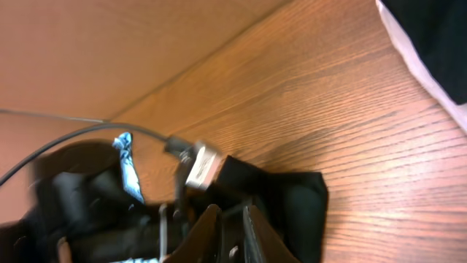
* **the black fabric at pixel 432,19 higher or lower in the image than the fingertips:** higher
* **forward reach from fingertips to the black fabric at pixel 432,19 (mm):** 162
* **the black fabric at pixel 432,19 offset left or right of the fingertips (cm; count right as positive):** 17.9
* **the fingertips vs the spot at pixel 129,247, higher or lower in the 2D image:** higher
